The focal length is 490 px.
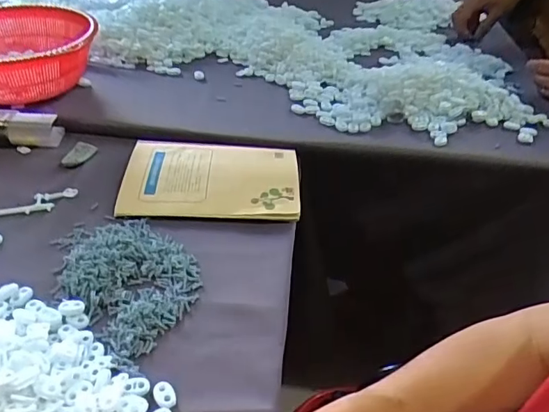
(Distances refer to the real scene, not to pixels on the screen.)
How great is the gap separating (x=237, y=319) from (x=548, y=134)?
55.1cm

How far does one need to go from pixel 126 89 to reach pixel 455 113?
547 millimetres

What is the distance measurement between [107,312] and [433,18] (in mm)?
976

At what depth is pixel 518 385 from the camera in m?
0.340

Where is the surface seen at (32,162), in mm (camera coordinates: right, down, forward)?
(-317, -57, 642)

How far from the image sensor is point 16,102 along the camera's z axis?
0.716m

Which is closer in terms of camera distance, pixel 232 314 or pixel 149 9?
pixel 232 314

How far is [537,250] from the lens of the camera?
0.747m

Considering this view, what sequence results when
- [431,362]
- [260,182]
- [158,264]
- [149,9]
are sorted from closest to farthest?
[431,362] < [158,264] < [260,182] < [149,9]

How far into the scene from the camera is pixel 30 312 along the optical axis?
1.436 ft

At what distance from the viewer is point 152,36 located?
899 mm

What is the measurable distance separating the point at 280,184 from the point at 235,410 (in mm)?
277

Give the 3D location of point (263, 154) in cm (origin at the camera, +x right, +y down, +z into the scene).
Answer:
(-1.5, -6.8, 65.1)

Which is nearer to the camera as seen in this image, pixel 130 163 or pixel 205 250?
pixel 205 250

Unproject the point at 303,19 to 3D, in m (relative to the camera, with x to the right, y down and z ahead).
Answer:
(0.059, -0.391, 1.035)

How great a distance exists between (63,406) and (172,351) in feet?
0.313

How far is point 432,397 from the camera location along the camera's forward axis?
0.337 meters

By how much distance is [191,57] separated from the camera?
2.953 ft

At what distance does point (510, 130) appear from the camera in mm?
726

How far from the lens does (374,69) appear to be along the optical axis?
0.842 metres

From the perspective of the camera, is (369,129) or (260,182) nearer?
(260,182)

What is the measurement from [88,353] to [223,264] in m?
0.156

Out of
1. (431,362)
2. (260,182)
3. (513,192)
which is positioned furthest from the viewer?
(513,192)
